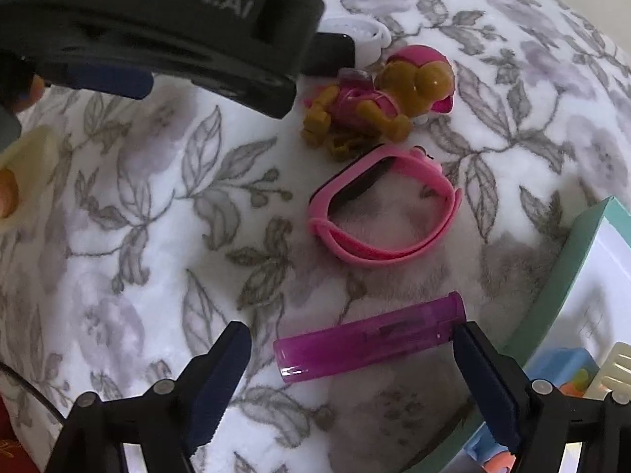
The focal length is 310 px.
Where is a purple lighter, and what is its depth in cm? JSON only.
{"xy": [356, 345], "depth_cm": 11.4}
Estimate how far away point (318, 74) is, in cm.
15.5
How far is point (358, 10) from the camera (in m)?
0.17
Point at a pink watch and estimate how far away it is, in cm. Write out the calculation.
Position in the image: (364, 171)
Edge pixels: (348, 166), (422, 253)
Size in pixels = sqrt((422 - 348)^2 + (253 - 166)^2) = 114 px
Physical size ≈ 4.6 cm
Distance from the camera = focal length * physical size / size in pixels = 310 * 4.6 / 114 = 12.5 cm
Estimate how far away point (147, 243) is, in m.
0.14
